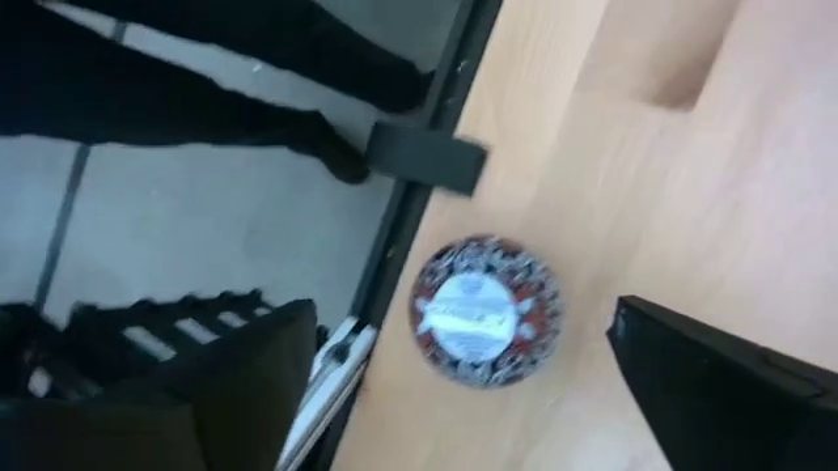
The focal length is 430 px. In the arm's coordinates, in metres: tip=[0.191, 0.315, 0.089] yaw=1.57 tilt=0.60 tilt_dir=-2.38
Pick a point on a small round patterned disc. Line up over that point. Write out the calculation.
Small round patterned disc: at (487, 309)
Going straight down, the gripper lands at: (509, 299)
Offset right in the picture ≈ -0.008 m
Offset up in the picture ≈ -0.004 m
Picture right, in the arm's axes = (cos(yaw), sin(yaw)) = (cos(1.57), sin(1.57)) = (0.001, 1.000)
Picture up, in the arm's axes = (-sin(yaw), cos(yaw)) = (-1.000, 0.001)
Move = offset right * picture right + offset up * picture up = -0.008 * (0.001, 1.000) + (-0.004) * (-1.000, 0.001) = (0.004, -0.008) m
Target = tip + move = (0.191, 0.315) + (0.004, -0.008) = (0.195, 0.307) m
Length of the move = sqrt(0.004^2 + (-0.008)^2) = 0.009 m
Already lined up (within 0.02 m)? 0.009 < 0.02, so yes
